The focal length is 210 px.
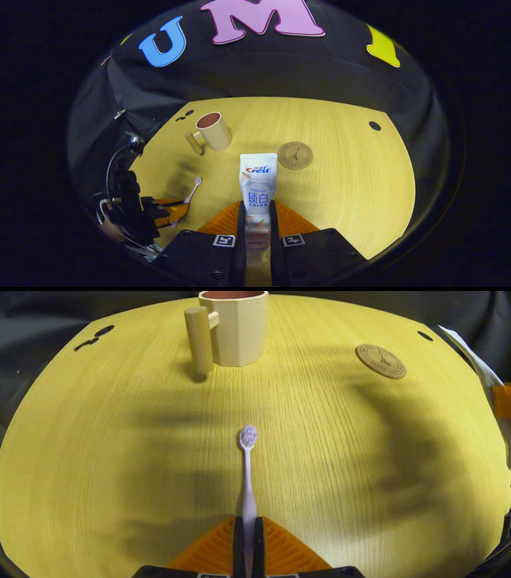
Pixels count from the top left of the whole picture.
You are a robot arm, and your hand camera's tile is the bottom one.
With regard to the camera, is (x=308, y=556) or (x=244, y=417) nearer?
(x=308, y=556)

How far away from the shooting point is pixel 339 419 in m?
0.201

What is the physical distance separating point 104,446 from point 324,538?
0.229m

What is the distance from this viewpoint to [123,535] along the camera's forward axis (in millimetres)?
127

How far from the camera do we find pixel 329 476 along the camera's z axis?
16.8cm

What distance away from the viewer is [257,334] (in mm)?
213

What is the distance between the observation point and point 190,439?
0.183 meters

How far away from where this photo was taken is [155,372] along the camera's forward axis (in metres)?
0.234

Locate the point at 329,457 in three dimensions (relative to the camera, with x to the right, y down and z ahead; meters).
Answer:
(0.068, 0.024, 0.177)

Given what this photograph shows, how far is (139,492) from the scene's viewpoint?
0.498 ft

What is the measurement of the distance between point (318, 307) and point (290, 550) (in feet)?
1.687

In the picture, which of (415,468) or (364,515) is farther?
(415,468)

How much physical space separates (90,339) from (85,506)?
1.391 ft

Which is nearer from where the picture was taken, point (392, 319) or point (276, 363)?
point (276, 363)

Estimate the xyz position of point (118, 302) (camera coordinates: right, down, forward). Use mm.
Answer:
(-363, -401, 342)

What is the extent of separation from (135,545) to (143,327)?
1.353 ft

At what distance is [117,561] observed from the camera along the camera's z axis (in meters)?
0.112

